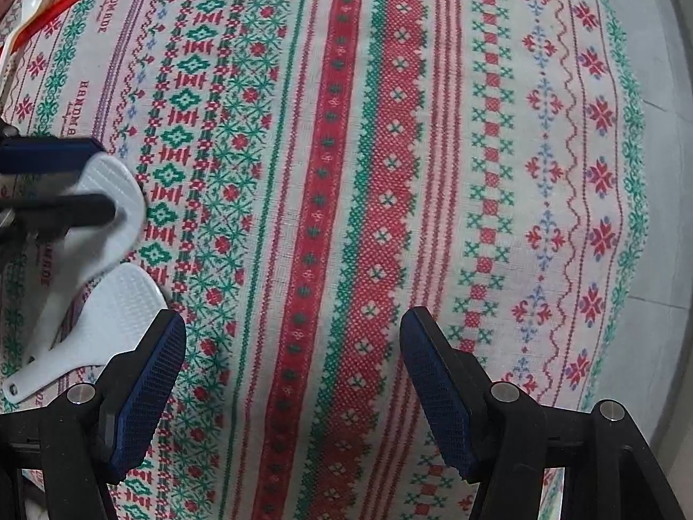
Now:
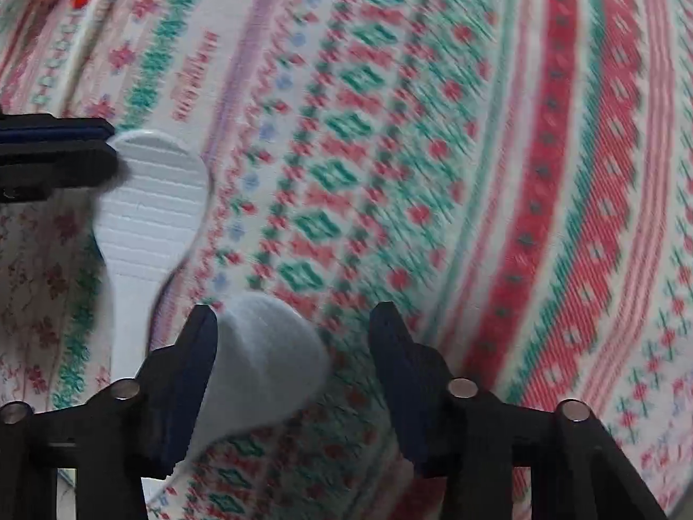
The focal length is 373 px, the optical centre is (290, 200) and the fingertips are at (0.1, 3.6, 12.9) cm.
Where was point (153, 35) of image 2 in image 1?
[45, 88]
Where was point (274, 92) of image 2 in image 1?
[127, 120]
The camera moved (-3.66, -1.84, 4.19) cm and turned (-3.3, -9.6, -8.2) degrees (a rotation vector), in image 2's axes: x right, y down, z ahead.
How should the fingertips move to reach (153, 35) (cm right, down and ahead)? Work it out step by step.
In image 1: (45, 88)
Lens distortion: too large to triangulate
Depth ≈ 13.7 cm
Right of the camera ≈ -5.7 cm
Down from the camera ≈ -6.9 cm
Offset = (right, down, depth) - fingertips = (-5.7, -6.9, 13.7) - (0.1, 3.6, 12.9) = (-5.8, -10.5, 0.8) cm
Between the fingers? no
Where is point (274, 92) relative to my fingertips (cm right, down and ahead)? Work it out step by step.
In image 1: (127, 120)
Lens distortion: too large to triangulate
Depth ≈ 12.1 cm
Right of the camera = (x - centre x) × depth / focal length = (274 - 290) × 12.1 / 373 = -0.5 cm
Down from the camera = (y - centre y) × depth / focal length = (92 - 200) × 12.1 / 373 = -3.5 cm
Offset = (right, down, depth) - fingertips = (-0.5, -3.5, 12.1) - (0.1, 3.6, 12.9) = (-0.6, -7.1, -0.8) cm
Between the fingers? no
